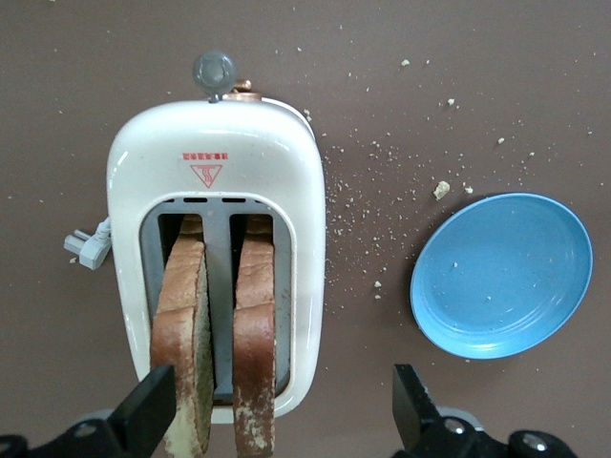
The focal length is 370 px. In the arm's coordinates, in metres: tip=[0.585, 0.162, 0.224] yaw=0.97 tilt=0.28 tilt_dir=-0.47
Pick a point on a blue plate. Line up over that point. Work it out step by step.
Blue plate: at (503, 271)
Going straight down, the gripper lands at: (287, 293)
Offset right in the image ~ 0.236 m
Offset up in the image ~ -0.074 m (measured in the arm's xy plane; from this camera angle, the point appears above the landing spot)
Image right, in the arm's axes = (cos(yaw), sin(yaw)) = (cos(0.97), sin(0.97)) = (0.565, 0.825)
Image up, in the arm's axes = (-sin(yaw), cos(yaw)) = (-0.825, 0.565)
Move = offset right * image right + offset up * image up = 0.236 * (0.565, 0.825) + (-0.074) * (-0.825, 0.565) = (0.194, 0.153) m
Target = tip + move = (0.585, 0.162) + (0.194, 0.153) = (0.779, 0.315) m
Distance to move = sqrt(0.194**2 + 0.153**2) = 0.247 m
Lined up to begin with (within 0.02 m)? 0.247 >= 0.02, so no
